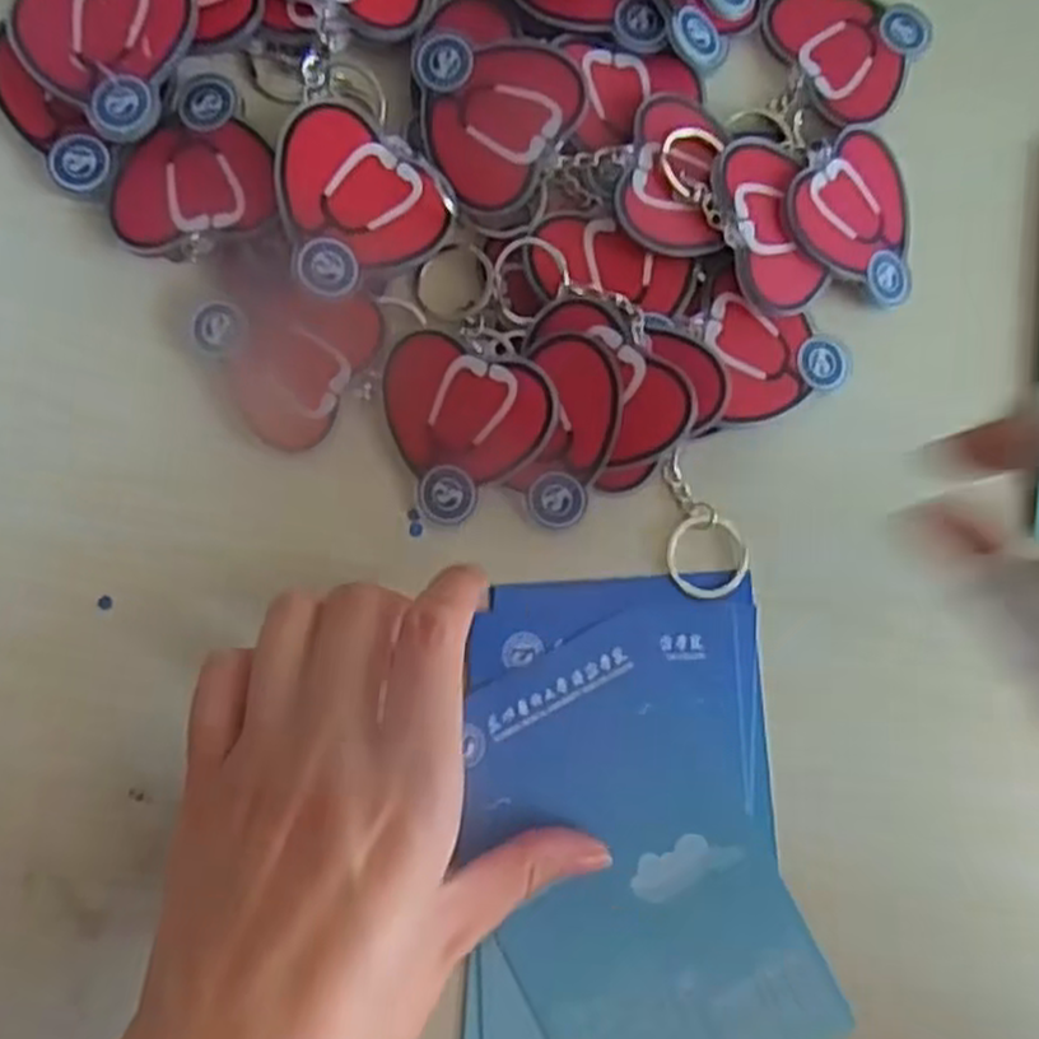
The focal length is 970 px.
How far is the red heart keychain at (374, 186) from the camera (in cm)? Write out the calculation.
Opposite edges: (336, 100), (336, 295)
Real size: about 5.6 cm
Size in the image = 295 - 100 = 195 px
Depth = focal length * real size / size in the image = 970 * 5.6 / 195 = 27.9 cm
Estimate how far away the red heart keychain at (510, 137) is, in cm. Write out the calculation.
Opposite edges: (498, 43), (498, 219)
Real size: about 5.2 cm
Size in the image = 219 - 43 = 176 px
Depth = focal length * real size / size in the image = 970 * 5.2 / 176 = 28.7 cm
